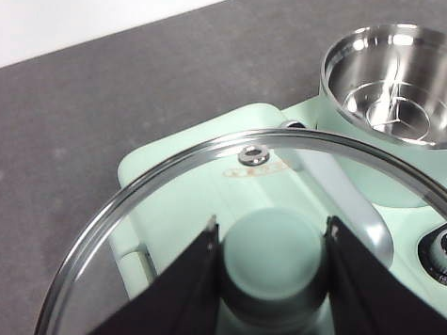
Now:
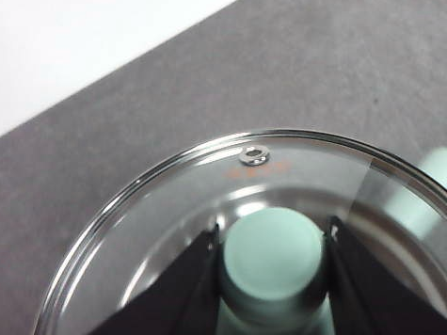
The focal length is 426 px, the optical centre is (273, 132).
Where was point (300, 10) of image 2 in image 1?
out of view
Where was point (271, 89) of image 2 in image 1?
[398, 16]
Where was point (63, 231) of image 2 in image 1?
[250, 65]
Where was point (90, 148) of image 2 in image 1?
[267, 25]
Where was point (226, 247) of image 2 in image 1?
moved
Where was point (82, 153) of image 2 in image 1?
[262, 27]
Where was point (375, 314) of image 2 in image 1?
on the gripper
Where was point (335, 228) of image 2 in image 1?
on the gripper
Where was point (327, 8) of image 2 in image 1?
out of view
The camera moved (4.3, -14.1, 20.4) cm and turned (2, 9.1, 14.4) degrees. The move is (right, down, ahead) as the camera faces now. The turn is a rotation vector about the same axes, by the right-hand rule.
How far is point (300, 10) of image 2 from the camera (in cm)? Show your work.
Same point in image 1: out of view, so can't triangulate
Estimated depth ≈ 62.6 cm
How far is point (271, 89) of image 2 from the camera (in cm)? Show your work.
Same point in image 1: (398, 16)
Lens distortion: small
With the camera's turn undone = (398, 16) rotated by (-2, -9.1, -14.4) degrees = (298, 17)
Parallax in y = 17 − 89 = -72 px
Pixels from centre = 17 − 132 = -115 px
Depth = (focal length × move down − pixels from centre × move ahead) / parallax = (426 × (-14.1) − (-115) × 20.4) / (-72) = (-6006.6 − (-2346)) / (-72) = -3660.6 / (-72) = 50.8 cm
